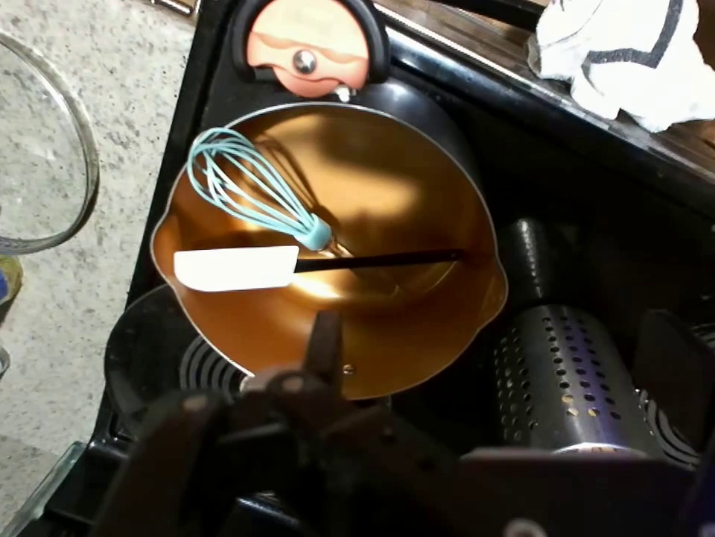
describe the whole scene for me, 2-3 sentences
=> A copper-colored pot sits on a black stovetop with a light blue whisk and a white-bladed spatula with a black handle lying in it. A perforated metal cylinder is to the right, a white cloth with a dark stripe is at the top right, and a speckled light countertop with a clear round glass item is on the left. Dark, out-of-focus gripper parts cover the bottom of the view.
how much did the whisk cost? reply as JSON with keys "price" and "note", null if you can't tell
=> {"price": null, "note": "can't tell the whisk's price from a photo"}
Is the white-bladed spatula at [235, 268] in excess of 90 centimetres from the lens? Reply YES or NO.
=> NO
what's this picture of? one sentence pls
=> It's a wrist or gripper camera view looking down at a copper-colored pot on a black stove with a whisk and a spatula inside.
